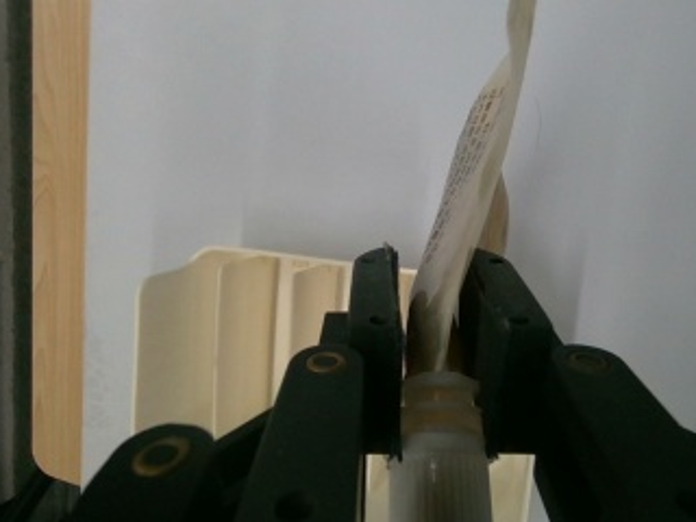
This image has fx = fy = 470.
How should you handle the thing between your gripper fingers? Hold it gently but securely, since its thin, flat part looks flexible and could bend or crease.
depth check: pixel [618, 177] vs pixel [51, 88], which is farther pixel [51, 88]
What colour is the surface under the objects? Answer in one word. White
Is it pixel [623, 77] or the tray @ [220, 316] that's farther from the camera? tray @ [220, 316]
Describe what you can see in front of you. Two black gripper fingers are closed around a thin, pale item with printed text on it, with a ribbed, whitish cap-like part at the bottom. Behind them is a cream-coloured container with divided sections on a pale surface. A strip of light wood runs along the left side.
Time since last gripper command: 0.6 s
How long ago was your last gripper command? 0.6 seconds ago
Depth of pixel [560, 190] from the viewer? [m] Digits only. 0.289
